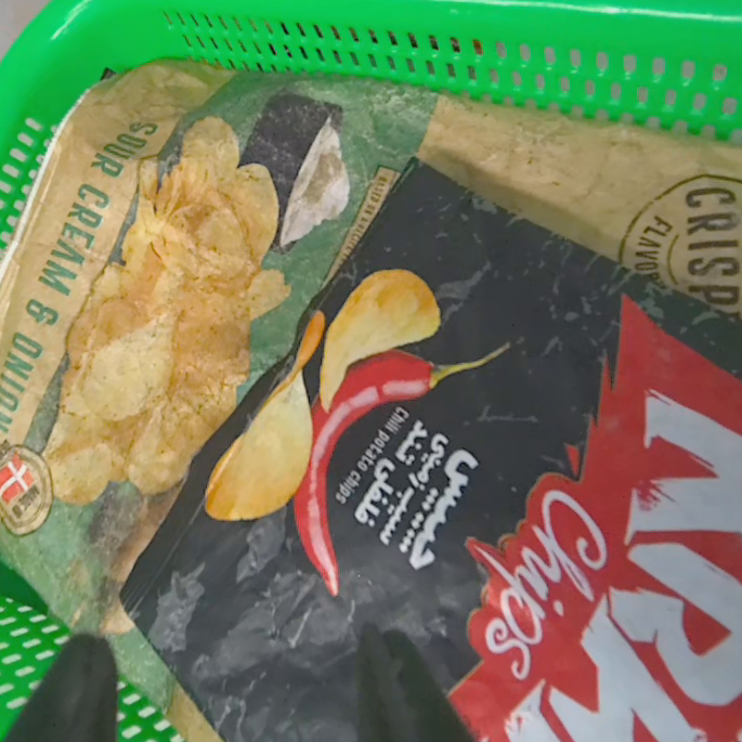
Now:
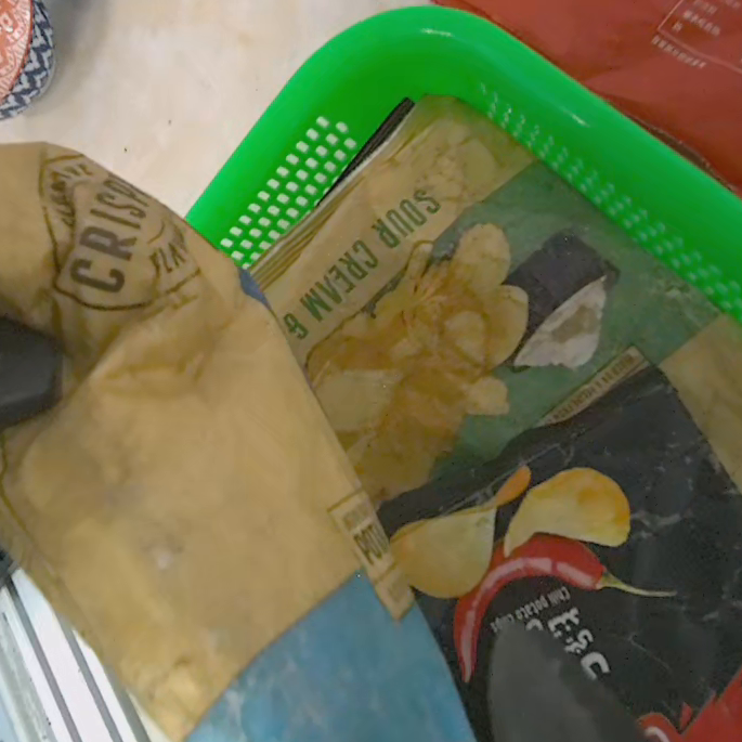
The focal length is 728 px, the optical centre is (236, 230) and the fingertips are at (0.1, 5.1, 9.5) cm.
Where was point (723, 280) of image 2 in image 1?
[433, 47]
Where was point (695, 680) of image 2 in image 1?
[567, 414]
